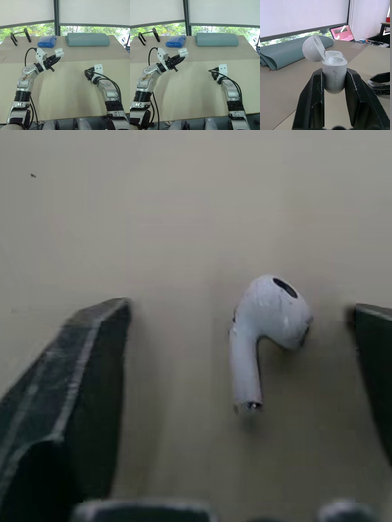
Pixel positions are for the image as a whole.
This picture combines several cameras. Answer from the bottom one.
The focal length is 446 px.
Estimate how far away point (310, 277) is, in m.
0.111
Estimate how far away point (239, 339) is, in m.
0.094
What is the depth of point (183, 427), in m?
0.094
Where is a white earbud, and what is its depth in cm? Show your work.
Pixel: (270, 307)
Edges: (232, 383), (293, 287)
Size in pixels = √((293 - 232)² + (383 - 287)²) = 114 px
Physical size ≈ 2.4 cm
Distance from the camera = focal length · physical size / size in pixels = 446 · 2.4 / 114 = 9.4 cm
